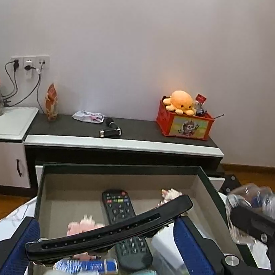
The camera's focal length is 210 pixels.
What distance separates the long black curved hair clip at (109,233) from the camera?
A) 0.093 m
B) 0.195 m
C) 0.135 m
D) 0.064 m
A
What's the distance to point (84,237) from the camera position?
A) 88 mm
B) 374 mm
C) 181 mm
A
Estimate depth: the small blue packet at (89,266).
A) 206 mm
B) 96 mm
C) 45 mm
A
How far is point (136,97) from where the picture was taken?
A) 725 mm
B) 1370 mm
B
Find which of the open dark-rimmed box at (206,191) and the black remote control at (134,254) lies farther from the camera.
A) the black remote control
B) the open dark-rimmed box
B
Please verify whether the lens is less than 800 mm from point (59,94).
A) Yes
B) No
B
